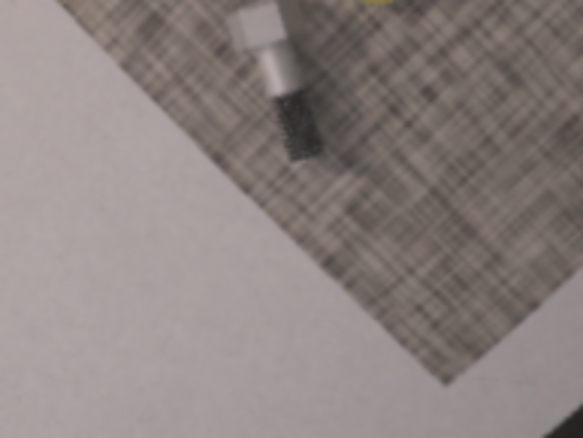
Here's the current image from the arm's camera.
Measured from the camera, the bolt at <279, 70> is 39.7 centimeters away.
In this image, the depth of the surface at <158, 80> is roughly 42.9 centimeters.
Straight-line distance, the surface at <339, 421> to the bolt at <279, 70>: 19.9 centimeters.
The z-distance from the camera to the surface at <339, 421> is 47.0 centimeters.
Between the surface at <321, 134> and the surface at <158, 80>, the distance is 8.7 centimeters.
